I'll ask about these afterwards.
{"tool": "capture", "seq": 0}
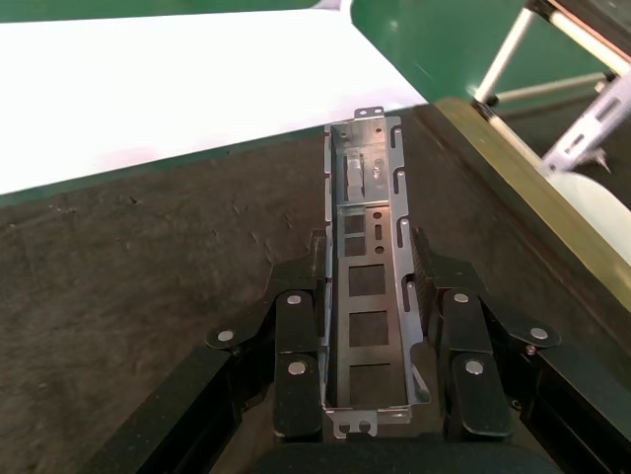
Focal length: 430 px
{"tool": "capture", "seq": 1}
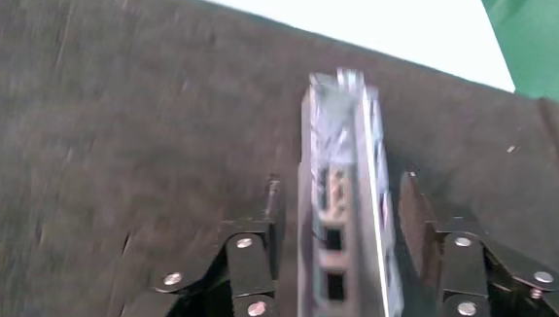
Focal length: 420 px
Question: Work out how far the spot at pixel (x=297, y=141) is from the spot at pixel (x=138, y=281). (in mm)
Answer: ~94 millimeters.

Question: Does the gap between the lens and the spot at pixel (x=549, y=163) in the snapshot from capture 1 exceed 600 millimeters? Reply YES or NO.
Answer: NO.

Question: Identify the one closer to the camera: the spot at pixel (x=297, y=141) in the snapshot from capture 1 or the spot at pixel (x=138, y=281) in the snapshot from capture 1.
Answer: The spot at pixel (x=138, y=281) in the snapshot from capture 1.

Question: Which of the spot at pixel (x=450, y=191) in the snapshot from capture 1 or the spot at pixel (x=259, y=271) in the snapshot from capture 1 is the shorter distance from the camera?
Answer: The spot at pixel (x=259, y=271) in the snapshot from capture 1.

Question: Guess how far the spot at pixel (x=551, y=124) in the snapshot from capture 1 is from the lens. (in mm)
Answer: ~300 millimeters.

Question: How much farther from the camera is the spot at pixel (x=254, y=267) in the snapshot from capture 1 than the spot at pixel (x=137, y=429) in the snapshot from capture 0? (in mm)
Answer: 24 millimeters.

